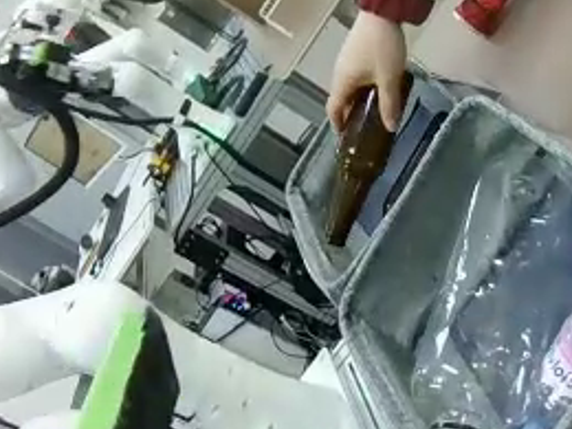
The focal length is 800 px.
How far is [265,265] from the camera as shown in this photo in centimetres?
258.2

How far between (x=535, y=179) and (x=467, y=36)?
362 mm

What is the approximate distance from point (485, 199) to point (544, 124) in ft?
0.36

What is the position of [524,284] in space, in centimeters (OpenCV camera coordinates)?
(18.3, 5.7, 59.8)

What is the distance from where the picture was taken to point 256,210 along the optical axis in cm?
256.9

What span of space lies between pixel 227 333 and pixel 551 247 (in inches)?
82.41

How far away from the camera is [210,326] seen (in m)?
2.59

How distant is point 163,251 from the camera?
2.43 m

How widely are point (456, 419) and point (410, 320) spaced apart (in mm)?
115

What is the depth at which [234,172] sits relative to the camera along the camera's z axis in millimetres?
2341

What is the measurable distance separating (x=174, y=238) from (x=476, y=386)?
6.001 feet

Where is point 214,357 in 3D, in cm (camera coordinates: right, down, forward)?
(-9.0, 17.9, 98.5)

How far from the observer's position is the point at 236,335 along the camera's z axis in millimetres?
2622

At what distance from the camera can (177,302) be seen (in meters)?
2.56

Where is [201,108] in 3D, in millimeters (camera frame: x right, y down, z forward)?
(-264, -323, 2452)

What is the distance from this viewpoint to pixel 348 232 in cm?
88.8

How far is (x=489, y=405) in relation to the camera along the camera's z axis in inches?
22.28
